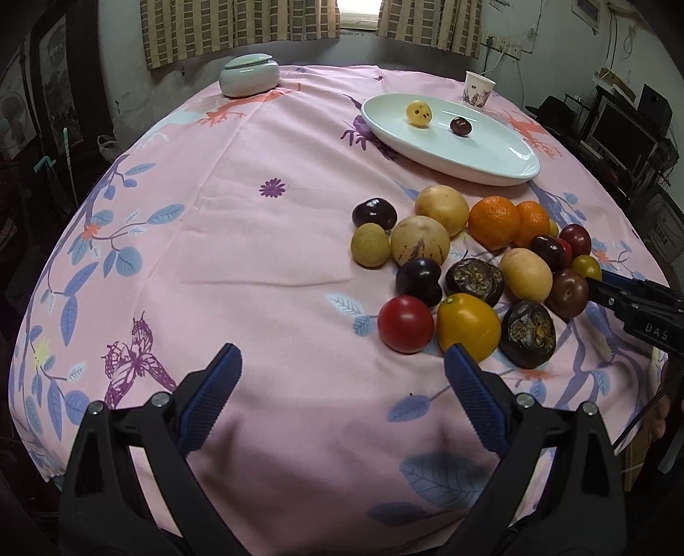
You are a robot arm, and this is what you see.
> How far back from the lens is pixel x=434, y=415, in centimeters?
11.7 centimeters
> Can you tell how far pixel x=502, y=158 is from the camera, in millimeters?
302 millimeters
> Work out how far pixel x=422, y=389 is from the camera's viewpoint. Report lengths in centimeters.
13.0 centimeters
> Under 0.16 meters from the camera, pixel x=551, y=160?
nope
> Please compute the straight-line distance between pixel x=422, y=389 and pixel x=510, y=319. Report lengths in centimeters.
7.3 centimeters
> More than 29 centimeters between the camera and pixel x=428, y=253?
nope
